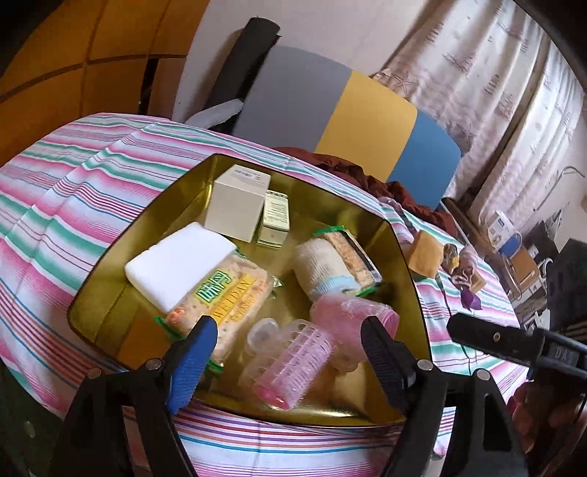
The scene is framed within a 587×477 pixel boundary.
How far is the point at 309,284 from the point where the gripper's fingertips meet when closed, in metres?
0.074

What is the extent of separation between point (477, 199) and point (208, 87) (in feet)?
5.654

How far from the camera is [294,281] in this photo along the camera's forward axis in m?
0.235

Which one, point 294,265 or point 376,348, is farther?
point 294,265

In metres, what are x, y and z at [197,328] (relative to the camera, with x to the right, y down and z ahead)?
(-0.042, 0.034, 0.095)

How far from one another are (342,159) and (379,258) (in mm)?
496

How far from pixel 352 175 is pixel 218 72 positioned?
0.965 m

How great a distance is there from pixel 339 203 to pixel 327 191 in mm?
25

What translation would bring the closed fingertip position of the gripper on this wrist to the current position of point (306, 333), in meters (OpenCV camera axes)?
(0.012, 0.016, 0.011)

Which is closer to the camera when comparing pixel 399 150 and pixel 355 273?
pixel 355 273

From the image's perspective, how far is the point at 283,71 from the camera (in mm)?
726

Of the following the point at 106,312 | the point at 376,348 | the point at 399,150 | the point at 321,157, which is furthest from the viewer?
the point at 399,150

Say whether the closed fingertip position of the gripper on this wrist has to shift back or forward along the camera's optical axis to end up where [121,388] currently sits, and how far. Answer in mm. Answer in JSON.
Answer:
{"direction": "back", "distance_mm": 77}

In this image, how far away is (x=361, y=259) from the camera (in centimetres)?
26.7

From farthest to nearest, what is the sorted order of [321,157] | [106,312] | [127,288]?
[321,157], [127,288], [106,312]

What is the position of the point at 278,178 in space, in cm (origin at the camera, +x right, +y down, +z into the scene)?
(-1.4, -10.5, 29.3)

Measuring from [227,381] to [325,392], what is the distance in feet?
0.266

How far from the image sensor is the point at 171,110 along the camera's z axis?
3.317ft

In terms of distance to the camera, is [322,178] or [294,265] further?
[322,178]

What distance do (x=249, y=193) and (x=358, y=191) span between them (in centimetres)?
35.8

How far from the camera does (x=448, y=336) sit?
262 mm

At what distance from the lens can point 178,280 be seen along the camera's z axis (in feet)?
0.523

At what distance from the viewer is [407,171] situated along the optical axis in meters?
0.939

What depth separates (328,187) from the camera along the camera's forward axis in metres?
0.415

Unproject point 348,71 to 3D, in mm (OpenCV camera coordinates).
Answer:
(263, -813, 720)

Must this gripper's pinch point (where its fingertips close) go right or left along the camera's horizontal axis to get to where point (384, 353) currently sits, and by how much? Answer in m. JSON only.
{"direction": "right", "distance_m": 0.039}

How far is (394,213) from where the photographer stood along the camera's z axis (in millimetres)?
490
